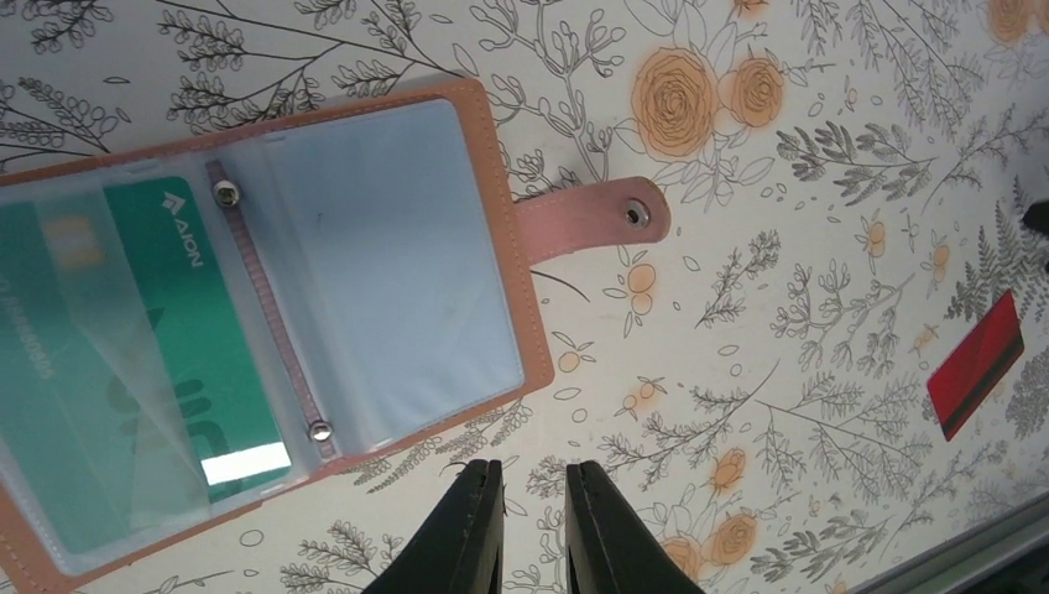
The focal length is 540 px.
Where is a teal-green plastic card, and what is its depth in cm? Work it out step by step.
Pixel: (140, 433)
Edge pixels: (65, 194), (163, 523)
Span in pixels = √((163 − 65)² + (523 − 194)²) = 343 px
True span ≈ 8.5 cm
Distance from the camera = focal length × true span / span in pixels = 540 × 8.5 / 343 = 13.4 cm
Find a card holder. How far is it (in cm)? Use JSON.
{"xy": [267, 275], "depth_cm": 14.4}
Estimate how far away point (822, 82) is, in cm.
22.5
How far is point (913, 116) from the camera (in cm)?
25.2
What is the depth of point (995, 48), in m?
0.268
